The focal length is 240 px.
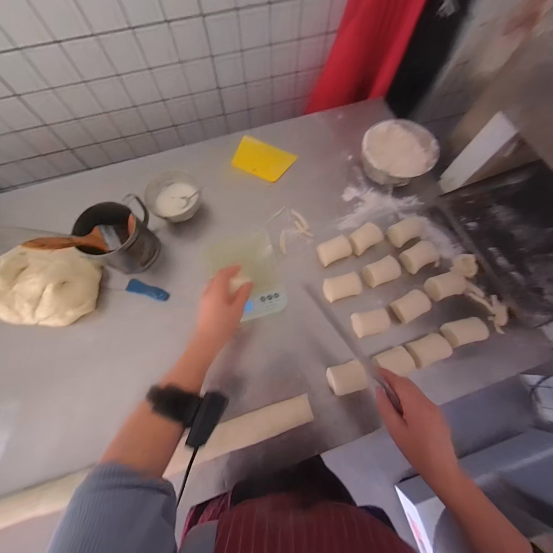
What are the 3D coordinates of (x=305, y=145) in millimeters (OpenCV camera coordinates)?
(82, -376, 698)

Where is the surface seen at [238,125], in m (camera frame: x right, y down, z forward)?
(-0.157, -0.624, 1.005)

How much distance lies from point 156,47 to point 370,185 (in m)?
0.773

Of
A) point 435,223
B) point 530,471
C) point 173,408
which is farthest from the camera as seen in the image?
point 530,471

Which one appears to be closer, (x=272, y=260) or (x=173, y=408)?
(x=173, y=408)

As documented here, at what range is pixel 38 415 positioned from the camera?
46.7 centimetres

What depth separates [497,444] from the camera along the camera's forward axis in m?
1.343

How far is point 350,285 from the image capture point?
0.521 meters

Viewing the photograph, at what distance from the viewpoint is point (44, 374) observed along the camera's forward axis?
49.2 centimetres

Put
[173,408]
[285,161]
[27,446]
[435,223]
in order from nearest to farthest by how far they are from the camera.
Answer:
1. [173,408]
2. [27,446]
3. [435,223]
4. [285,161]

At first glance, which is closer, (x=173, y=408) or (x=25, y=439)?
(x=173, y=408)

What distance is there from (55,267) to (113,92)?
0.696 meters

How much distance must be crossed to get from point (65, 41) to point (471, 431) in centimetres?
241.6

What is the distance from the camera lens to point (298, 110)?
3.301ft

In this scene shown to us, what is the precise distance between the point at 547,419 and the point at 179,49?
220.7 cm

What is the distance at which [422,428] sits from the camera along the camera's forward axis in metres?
0.308

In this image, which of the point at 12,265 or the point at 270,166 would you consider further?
the point at 270,166

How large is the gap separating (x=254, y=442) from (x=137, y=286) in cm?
40.3

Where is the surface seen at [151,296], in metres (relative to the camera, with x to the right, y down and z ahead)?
(-0.276, 0.044, 0.534)

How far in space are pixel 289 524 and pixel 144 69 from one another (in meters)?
1.149

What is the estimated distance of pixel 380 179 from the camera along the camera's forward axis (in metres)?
0.618

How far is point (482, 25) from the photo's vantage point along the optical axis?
0.675m

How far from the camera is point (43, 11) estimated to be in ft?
1.994
